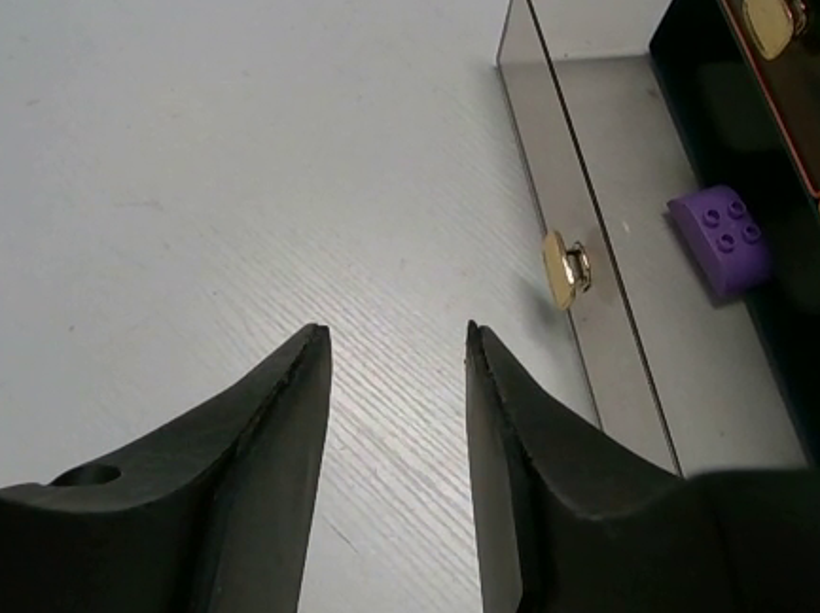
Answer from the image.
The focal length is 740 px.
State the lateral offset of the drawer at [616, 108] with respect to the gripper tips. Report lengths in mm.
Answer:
right: 123
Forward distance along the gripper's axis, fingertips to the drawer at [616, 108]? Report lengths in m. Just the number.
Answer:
0.288
